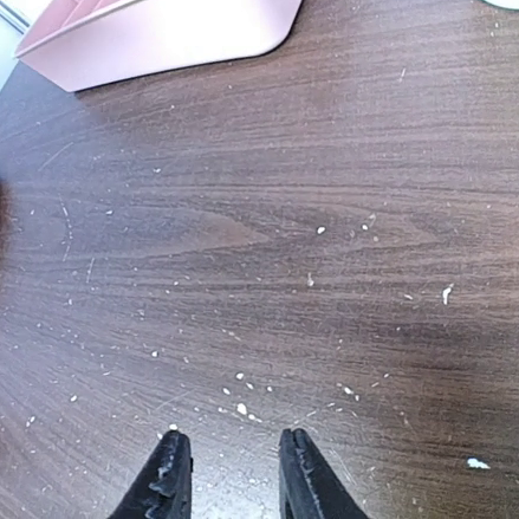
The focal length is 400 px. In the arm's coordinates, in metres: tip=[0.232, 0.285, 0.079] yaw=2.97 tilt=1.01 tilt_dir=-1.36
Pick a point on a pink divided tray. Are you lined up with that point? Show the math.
Pink divided tray: pixel (136, 13)
Where the gripper would land if it went straight down: (325, 438)
Error right in the picture ≈ -0.071 m
Error up in the picture ≈ 0.255 m
Picture right, in the arm's axes = (cos(yaw), sin(yaw)) = (cos(2.97), sin(2.97)) = (-0.985, 0.171)
Picture up, in the arm's axes = (-sin(yaw), cos(yaw)) = (-0.171, -0.985)
Move = error right * picture right + error up * picture up = -0.071 * (-0.985, 0.171) + 0.255 * (-0.171, -0.985) = (0.026, -0.263) m
Target = tip + move = (0.232, 0.285) + (0.026, -0.263) = (0.258, 0.022) m
Length of the move = sqrt(0.026^2 + (-0.263)^2) = 0.264 m
Lined up (within 0.02 m)? 0.264 >= 0.02, so no
